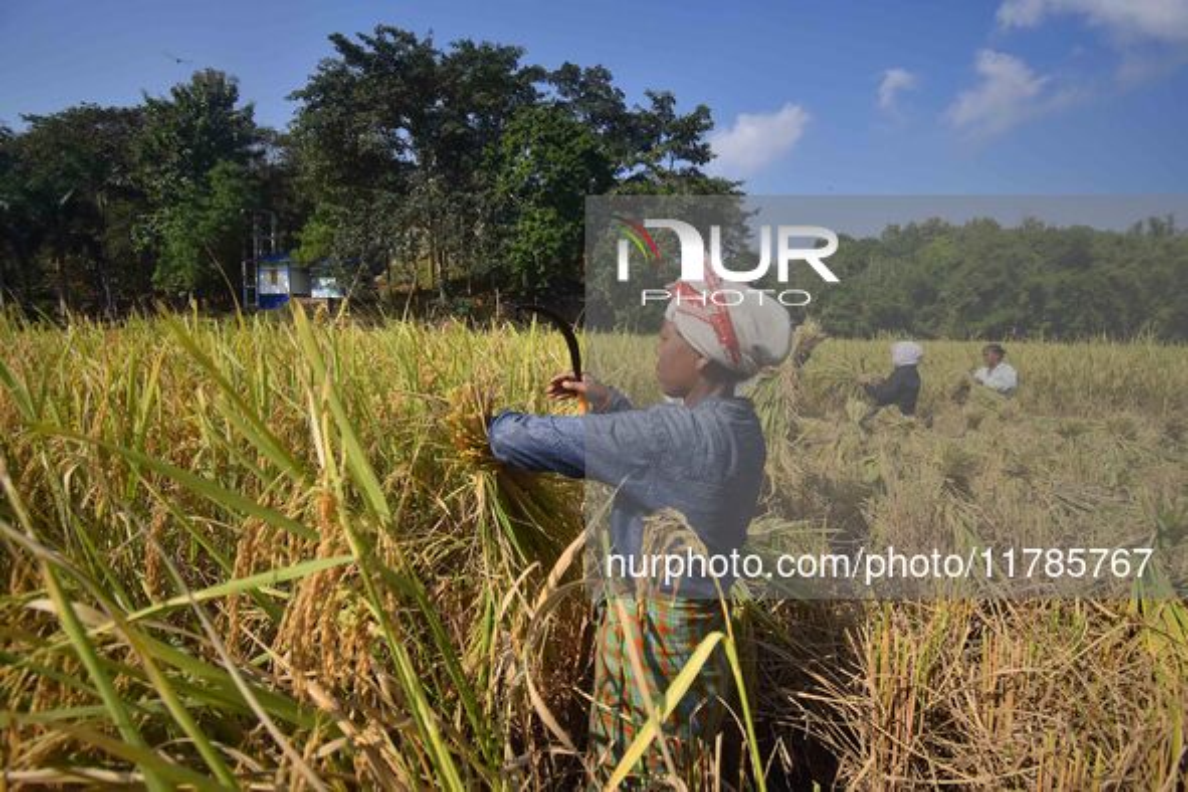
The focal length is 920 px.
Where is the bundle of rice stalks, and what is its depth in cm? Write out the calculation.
Location: (507, 487)
Edges: (449, 394), (555, 559)
Apparent size = sqrt((555 - 449)^2 + (559 - 394)^2) = 196 px
Physical size: about 44.3 cm
Distance = focal length * physical size / apparent size = 920 * 44.3 / 196 = 207.9 cm
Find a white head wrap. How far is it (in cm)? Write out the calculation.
Location: (730, 326)
Edges: (668, 304), (790, 346)
Apparent size = sqrt((790 - 668)^2 + (346 - 304)^2) = 129 px
Physical size: about 24.7 cm
Distance = focal length * physical size / apparent size = 920 * 24.7 / 129 = 176.2 cm
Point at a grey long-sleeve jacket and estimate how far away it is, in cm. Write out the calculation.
Location: (654, 467)
Edges: (489, 427), (758, 493)
Apparent size = sqrt((758 - 489)^2 + (493 - 427)^2) = 277 px
Physical size: about 53.7 cm
Distance = focal length * physical size / apparent size = 920 * 53.7 / 277 = 178.4 cm
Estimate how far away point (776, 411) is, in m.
2.916
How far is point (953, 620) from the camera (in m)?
2.378
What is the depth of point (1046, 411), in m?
2.897
